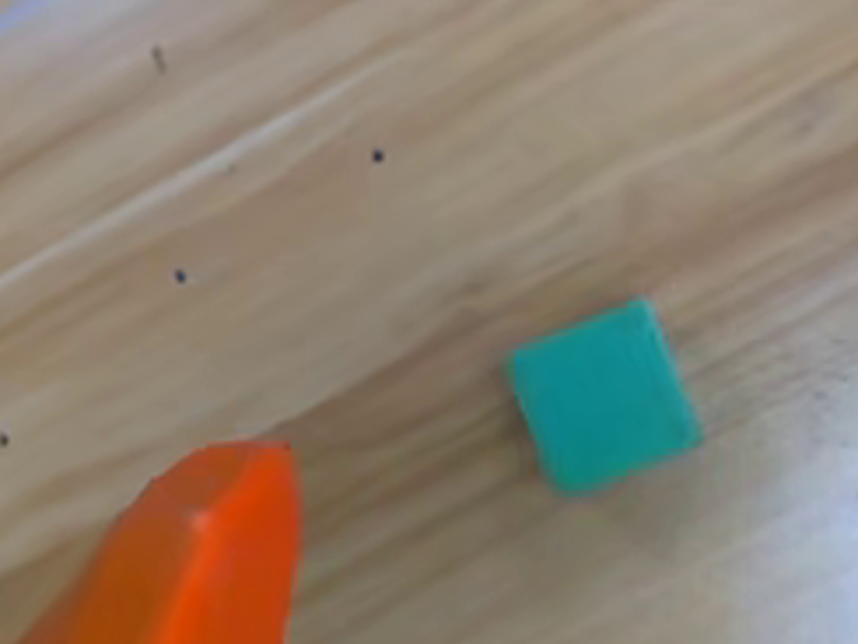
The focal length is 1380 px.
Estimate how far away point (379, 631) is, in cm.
39.5
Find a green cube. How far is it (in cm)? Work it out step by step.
Pixel: (600, 400)
Edges: (528, 429), (677, 368)
Size in the image = √((677 - 528)² + (429 - 368)²) = 161 px
Real size ≈ 4.1 cm
Distance from the camera = focal length · real size / size in the image = 1380 · 4.1 / 161 = 35.1 cm
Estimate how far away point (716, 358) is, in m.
0.388
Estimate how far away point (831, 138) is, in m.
0.385
